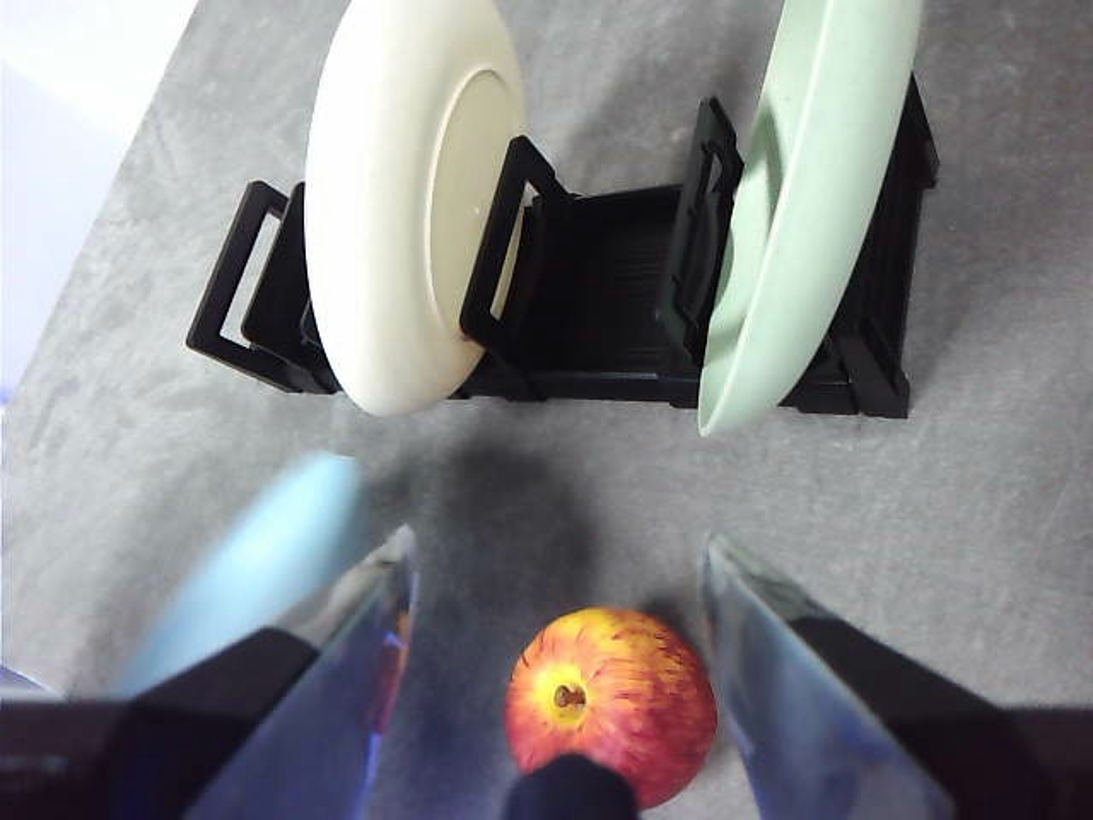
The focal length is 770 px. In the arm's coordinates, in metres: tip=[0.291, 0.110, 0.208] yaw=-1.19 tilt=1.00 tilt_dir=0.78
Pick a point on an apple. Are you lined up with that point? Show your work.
Apple: pixel (608, 687)
Where the gripper would land if it went straight down: (827, 713)
Error right in the image ~ -0.058 m
Error up in the image ~ 0.004 m
Image right, in the arm's axes = (cos(yaw), sin(yaw)) = (cos(-1.19), sin(-1.19)) = (0.372, -0.928)
Image up, in the arm's axes = (-sin(yaw), cos(yaw)) = (0.928, 0.372)
Move = error right * image right + error up * image up = -0.058 * (0.372, -0.928) + 0.004 * (0.928, 0.372) = (-0.018, 0.055) m
Target = tip + move = (0.291, 0.110) + (-0.018, 0.055) = (0.273, 0.165) m
Distance to move = sqrt((-0.018)**2 + 0.055**2) = 0.058 m
Lined up (within 0.02 m)? 0.058 >= 0.02, so no
